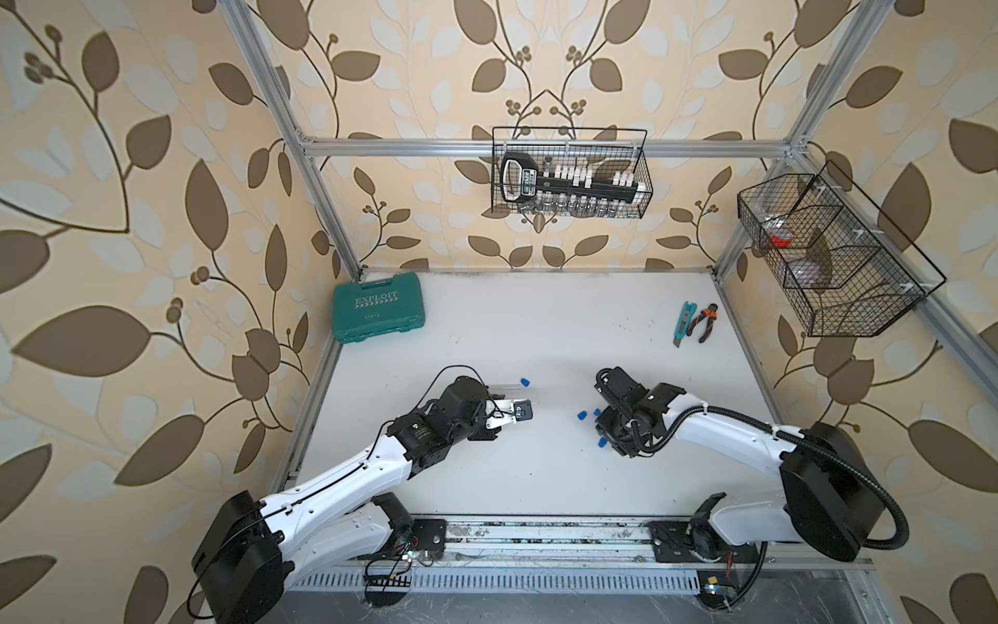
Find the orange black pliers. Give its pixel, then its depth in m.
(710, 314), 1.105 m
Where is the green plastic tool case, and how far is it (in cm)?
(367, 308), 107.4 cm
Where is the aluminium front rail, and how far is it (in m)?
(480, 541), 0.766 m
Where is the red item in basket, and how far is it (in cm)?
(781, 237), 82.3 cm
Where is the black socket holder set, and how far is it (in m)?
(521, 180), 0.863 m
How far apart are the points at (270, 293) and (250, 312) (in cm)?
8.2
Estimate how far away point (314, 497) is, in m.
0.462
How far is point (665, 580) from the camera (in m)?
0.719
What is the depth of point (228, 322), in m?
0.734
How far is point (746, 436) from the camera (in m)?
0.500
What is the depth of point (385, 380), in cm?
99.3
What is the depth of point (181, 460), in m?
0.632
